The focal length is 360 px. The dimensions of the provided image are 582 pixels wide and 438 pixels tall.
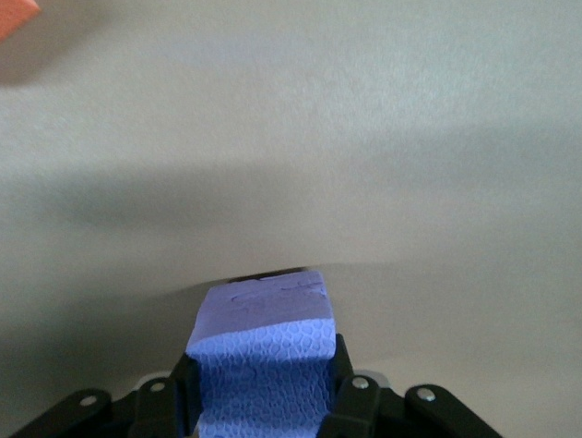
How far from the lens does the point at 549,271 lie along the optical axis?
21.5cm

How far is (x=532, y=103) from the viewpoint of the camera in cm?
19.4

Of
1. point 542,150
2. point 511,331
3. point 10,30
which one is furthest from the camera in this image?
point 511,331

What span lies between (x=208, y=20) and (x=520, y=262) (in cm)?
22.0

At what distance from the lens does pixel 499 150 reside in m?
0.20

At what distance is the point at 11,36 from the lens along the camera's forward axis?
16.8 cm

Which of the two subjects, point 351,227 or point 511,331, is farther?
point 511,331

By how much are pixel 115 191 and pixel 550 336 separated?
0.27 meters

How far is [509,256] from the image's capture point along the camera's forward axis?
21.1 cm

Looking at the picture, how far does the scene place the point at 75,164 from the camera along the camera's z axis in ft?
0.60

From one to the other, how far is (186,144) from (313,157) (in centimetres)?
6.6

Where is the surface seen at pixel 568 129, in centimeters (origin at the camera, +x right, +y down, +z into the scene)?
(15.6, -5.0, 19.8)

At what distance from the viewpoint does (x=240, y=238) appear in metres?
0.20

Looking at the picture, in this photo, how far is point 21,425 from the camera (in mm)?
205

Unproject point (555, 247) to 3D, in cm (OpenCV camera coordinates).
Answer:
(15.9, 1.7, 21.2)

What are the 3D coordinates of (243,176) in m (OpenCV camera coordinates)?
(-0.025, -0.022, 0.190)

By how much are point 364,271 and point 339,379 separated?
92 millimetres

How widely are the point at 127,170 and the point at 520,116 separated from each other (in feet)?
0.70

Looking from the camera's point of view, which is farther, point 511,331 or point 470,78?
point 511,331

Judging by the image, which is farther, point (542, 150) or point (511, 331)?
point (511, 331)

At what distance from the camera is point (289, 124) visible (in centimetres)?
18.6

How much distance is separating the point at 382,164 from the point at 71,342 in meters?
0.20

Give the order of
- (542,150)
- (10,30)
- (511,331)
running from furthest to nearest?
(511,331)
(542,150)
(10,30)
